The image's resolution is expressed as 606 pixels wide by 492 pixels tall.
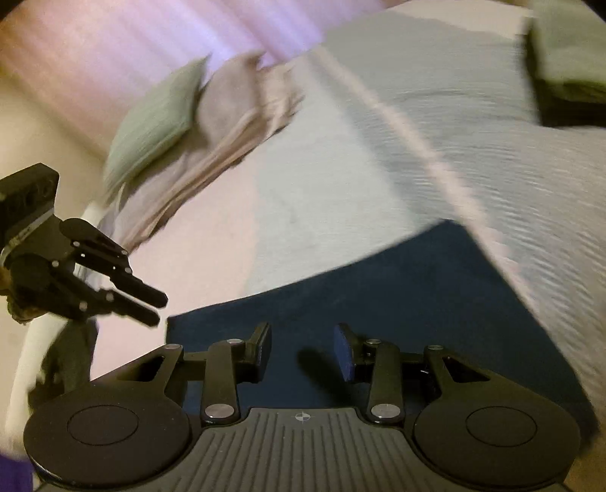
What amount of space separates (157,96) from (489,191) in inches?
34.37

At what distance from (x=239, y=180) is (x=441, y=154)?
40.8 centimetres

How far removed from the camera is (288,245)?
351mm

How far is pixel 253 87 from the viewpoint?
629mm

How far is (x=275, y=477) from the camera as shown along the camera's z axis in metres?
0.04

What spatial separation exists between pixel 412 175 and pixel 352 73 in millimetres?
403

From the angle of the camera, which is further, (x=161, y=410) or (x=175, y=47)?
(x=175, y=47)

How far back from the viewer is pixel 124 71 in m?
0.99

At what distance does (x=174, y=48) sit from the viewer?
958 millimetres

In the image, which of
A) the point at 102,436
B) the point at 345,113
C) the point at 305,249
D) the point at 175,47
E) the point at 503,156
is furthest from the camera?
the point at 175,47

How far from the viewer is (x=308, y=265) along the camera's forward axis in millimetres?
310

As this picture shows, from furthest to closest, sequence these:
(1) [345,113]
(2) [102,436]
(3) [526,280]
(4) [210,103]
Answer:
(4) [210,103], (1) [345,113], (3) [526,280], (2) [102,436]

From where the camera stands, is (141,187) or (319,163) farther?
(141,187)

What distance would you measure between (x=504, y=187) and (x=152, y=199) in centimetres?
85.3

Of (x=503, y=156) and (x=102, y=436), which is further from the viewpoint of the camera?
(x=503, y=156)

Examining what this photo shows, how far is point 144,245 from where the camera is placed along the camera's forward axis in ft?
2.61

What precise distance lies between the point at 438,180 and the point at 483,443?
0.27 m

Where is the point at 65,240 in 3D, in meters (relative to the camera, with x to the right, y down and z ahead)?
(-0.192, -0.012, 0.174)

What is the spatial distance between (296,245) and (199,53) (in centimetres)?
123.8

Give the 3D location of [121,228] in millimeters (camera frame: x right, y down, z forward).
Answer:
(-621, -93, 846)

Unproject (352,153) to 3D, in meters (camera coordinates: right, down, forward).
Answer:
(0.078, -0.141, 0.368)

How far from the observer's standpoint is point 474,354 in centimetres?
14.0

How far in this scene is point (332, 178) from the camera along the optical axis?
36.8 cm
